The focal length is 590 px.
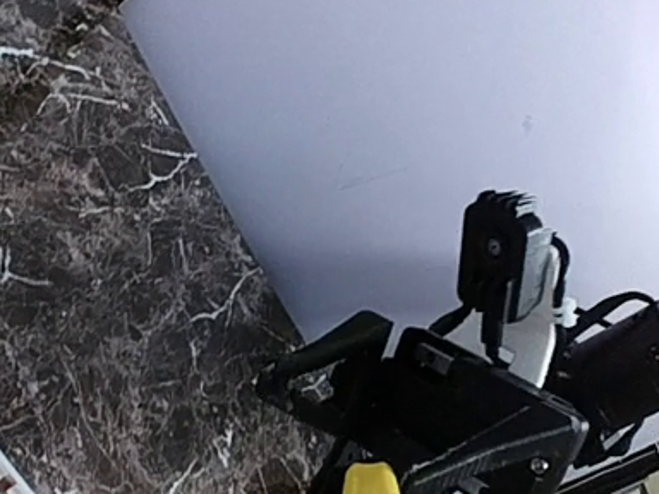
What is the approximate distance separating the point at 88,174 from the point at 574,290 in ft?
2.005

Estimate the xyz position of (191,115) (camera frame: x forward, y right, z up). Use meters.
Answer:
(0.851, -0.206, 0.196)

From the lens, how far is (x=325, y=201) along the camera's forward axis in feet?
2.677

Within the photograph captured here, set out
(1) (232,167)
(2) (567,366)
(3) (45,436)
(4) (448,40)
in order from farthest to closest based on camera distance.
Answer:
(1) (232,167) → (4) (448,40) → (3) (45,436) → (2) (567,366)

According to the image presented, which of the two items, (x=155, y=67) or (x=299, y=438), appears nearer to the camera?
(x=299, y=438)

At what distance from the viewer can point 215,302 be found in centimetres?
64.1

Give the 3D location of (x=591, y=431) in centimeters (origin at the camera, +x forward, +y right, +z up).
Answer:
(28.5, 14.1, -9.9)

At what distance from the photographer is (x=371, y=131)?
0.782 metres

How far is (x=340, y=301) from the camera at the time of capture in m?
0.835

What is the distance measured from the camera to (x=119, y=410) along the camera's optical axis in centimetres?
43.8

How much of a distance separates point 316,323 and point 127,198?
0.362m

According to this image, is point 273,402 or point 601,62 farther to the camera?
point 601,62

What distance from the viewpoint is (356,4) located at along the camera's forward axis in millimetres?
757

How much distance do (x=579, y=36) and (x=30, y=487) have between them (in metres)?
0.755

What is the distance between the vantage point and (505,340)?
0.264 meters

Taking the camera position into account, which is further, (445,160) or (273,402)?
(445,160)

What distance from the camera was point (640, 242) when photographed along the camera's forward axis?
0.703 meters

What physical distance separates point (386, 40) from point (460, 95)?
4.86 inches

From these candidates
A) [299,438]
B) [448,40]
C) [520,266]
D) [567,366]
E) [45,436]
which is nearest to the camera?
[520,266]

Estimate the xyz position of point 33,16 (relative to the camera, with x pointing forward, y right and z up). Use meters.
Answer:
(0.580, -0.337, 0.265)

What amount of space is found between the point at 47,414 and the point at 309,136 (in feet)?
1.763

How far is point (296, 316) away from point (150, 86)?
38.6 centimetres

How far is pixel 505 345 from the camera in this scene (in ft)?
0.865
